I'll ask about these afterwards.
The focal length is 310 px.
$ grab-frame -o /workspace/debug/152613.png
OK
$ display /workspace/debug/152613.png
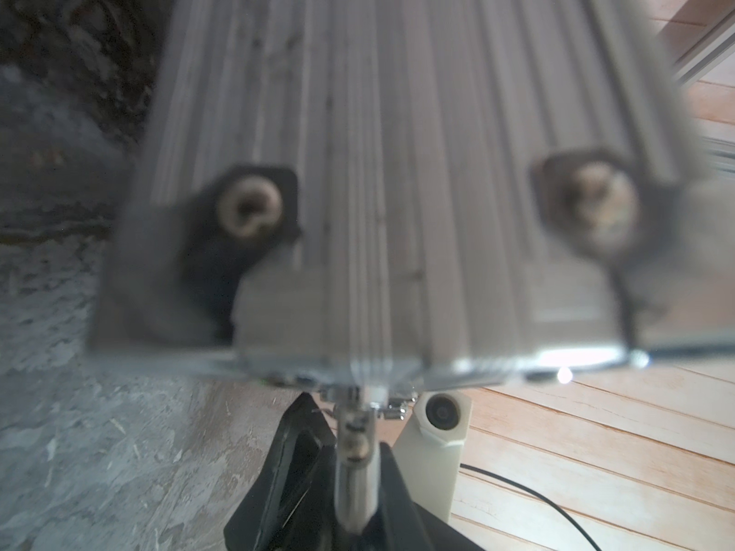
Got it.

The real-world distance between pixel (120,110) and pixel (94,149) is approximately 0.013 meters.
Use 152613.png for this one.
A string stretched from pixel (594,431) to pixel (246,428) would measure 0.576 meters.
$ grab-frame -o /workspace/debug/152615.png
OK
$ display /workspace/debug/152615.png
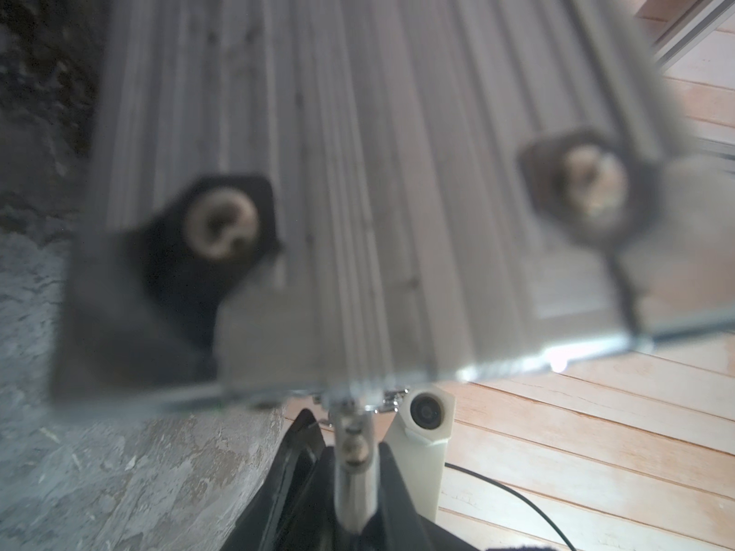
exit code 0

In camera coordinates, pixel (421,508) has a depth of 0.180 meters.
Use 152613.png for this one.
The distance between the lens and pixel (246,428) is 0.235 meters.
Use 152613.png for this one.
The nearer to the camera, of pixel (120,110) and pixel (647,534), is pixel (120,110).
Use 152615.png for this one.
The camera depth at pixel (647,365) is 0.557 meters.
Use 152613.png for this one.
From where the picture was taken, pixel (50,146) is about 0.071 meters away.
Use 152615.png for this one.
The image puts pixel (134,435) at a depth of 0.143 meters.
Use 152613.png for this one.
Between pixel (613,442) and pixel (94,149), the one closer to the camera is pixel (94,149).
